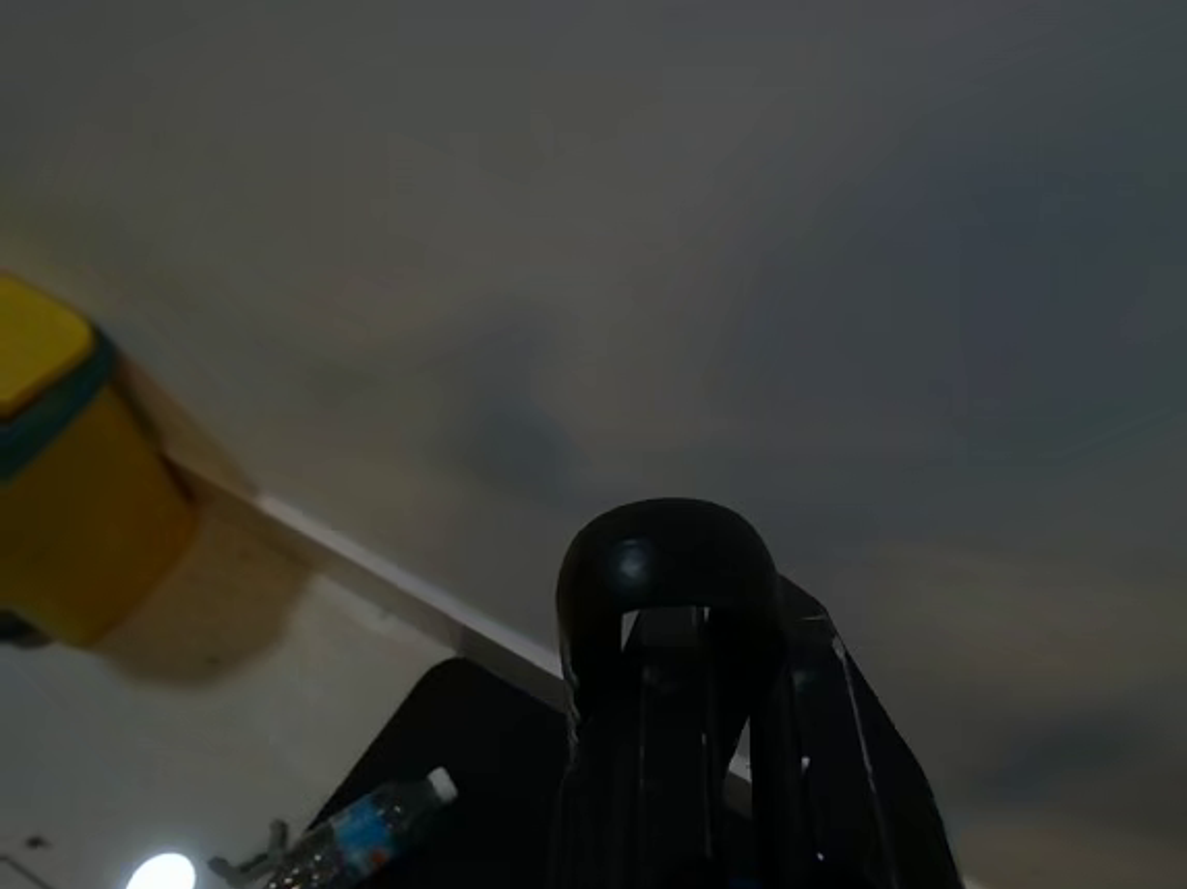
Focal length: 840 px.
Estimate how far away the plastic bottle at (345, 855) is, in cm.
66.3
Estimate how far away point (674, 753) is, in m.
0.073
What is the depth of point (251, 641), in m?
0.808
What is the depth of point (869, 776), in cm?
7.1
